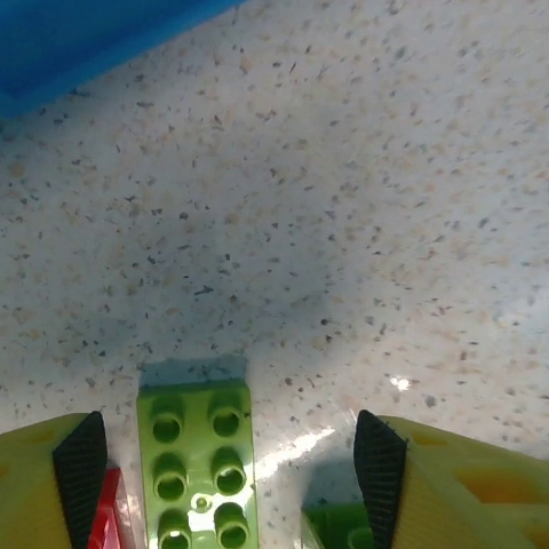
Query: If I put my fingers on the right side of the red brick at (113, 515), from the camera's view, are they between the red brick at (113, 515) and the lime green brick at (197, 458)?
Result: yes
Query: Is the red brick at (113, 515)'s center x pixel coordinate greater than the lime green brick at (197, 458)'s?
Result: no
